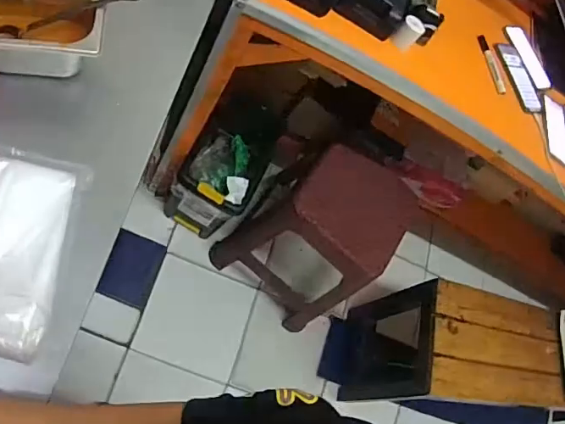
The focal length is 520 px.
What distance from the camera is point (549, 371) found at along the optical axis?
132.6cm

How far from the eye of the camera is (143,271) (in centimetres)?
141.4

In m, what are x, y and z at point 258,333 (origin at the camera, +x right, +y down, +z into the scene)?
(-0.065, 0.356, 1.527)

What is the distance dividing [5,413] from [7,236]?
221mm

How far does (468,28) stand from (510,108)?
0.645ft

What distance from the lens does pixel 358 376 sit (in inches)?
59.25

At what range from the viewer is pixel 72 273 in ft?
1.813

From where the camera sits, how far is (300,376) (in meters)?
1.519

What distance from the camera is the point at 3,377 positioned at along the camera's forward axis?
1.583 ft

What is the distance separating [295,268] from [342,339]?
0.262 metres

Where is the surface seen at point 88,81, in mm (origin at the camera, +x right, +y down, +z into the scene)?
(-256, -179, 657)

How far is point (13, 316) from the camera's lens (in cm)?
48.7

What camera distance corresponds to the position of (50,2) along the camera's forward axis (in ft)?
1.877

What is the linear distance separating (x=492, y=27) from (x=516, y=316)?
0.750 metres

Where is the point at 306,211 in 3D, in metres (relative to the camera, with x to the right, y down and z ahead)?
(0.053, -0.001, 1.165)

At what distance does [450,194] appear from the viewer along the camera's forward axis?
1.474 m
